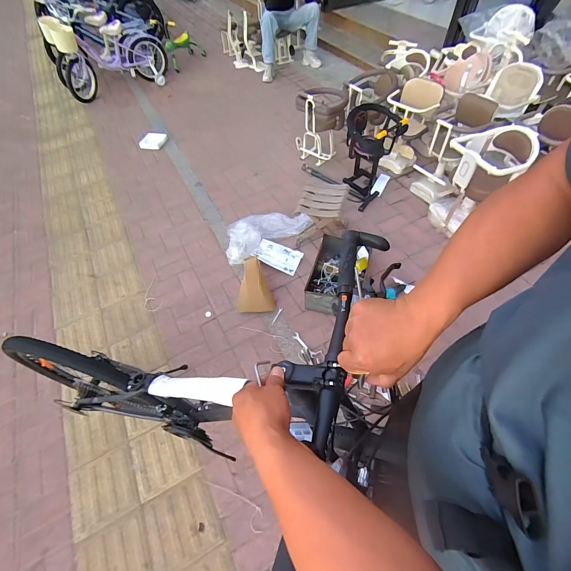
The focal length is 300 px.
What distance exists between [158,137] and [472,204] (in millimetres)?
2382

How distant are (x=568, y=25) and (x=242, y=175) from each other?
7.056 ft

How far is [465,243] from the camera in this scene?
1.133 ft

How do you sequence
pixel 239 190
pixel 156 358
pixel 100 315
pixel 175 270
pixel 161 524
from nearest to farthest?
1. pixel 161 524
2. pixel 156 358
3. pixel 100 315
4. pixel 175 270
5. pixel 239 190

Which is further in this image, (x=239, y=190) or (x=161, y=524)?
(x=239, y=190)

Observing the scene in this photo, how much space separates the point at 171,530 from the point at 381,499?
0.853 meters

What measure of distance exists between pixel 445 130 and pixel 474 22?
96.1 cm

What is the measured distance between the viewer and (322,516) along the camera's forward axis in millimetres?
256

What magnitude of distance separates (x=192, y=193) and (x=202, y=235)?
412 mm

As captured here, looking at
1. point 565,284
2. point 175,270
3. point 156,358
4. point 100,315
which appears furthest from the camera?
point 175,270

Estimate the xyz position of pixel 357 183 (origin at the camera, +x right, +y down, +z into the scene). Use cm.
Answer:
(48.8, -68.5, 200.6)

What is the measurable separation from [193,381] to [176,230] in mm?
1410

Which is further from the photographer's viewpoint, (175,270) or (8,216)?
(8,216)

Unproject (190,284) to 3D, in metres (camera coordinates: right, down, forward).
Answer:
(-0.541, -0.005, 1.689)

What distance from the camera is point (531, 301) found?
0.798 ft

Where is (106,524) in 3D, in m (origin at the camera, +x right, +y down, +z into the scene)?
(-0.636, 0.847, 1.057)

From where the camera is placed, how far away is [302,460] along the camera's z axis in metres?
0.312

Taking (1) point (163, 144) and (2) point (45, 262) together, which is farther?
(1) point (163, 144)

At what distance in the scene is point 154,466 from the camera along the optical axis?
1158mm

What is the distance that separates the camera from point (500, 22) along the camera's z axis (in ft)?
5.945

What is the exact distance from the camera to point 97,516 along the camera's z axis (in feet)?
3.507

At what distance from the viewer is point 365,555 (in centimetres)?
22.7

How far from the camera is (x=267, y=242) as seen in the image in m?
1.759
